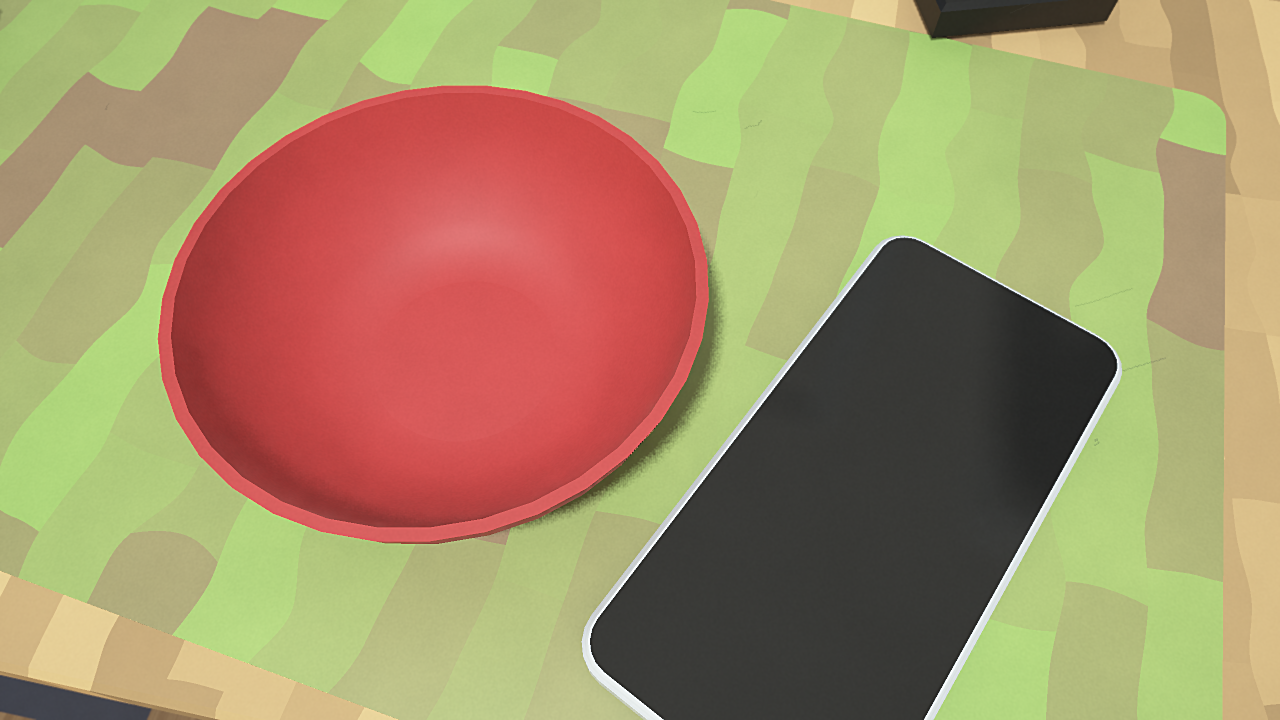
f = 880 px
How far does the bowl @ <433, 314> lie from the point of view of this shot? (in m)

0.255

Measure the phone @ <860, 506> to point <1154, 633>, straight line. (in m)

0.076

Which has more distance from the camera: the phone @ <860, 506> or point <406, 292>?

point <406, 292>

